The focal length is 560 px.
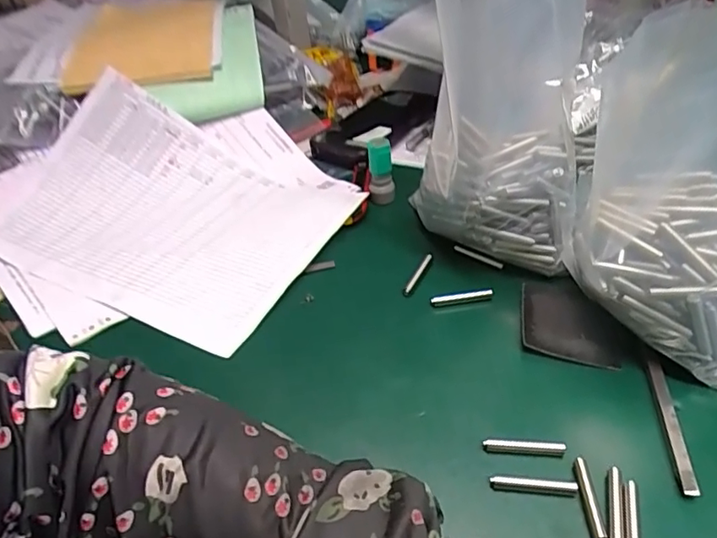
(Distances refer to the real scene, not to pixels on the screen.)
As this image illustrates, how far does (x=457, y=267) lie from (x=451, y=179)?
0.268ft

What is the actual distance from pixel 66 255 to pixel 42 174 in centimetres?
11.5

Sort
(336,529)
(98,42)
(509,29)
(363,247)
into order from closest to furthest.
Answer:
(336,529)
(509,29)
(363,247)
(98,42)

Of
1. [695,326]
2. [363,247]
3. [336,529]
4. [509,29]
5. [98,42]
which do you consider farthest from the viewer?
[98,42]

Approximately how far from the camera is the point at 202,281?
480 millimetres

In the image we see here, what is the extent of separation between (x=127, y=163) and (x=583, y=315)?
46.3 centimetres

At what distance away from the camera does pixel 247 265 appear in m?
0.488

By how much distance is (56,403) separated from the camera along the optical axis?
230mm

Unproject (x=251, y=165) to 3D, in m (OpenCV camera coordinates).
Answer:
(-0.110, -0.107, 0.609)

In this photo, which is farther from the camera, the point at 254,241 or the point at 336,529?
the point at 254,241

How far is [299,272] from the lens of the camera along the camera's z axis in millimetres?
477

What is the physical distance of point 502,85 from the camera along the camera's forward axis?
17.81 inches

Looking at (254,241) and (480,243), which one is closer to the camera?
(480,243)

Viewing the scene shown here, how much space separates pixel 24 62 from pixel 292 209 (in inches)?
14.01

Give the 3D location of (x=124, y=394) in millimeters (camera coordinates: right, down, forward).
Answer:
(-94, 52, 235)

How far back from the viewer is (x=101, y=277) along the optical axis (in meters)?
0.499

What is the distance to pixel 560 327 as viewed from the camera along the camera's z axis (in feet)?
1.298

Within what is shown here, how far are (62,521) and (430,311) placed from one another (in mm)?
281

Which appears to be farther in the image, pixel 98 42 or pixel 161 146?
pixel 98 42

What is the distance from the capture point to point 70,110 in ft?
2.059

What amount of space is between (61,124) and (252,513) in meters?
0.550

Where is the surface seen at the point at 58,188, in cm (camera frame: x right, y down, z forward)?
(-28.8, -7.6, 58.0)

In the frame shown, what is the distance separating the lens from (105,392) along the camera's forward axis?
0.238 meters
